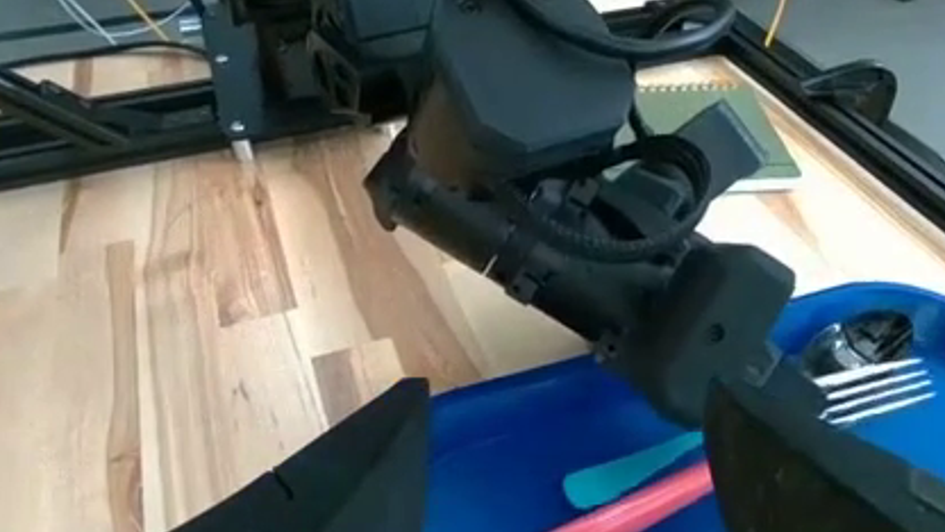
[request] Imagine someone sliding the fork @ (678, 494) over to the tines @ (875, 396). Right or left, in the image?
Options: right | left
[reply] right
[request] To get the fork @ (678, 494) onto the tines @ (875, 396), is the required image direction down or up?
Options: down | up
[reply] up
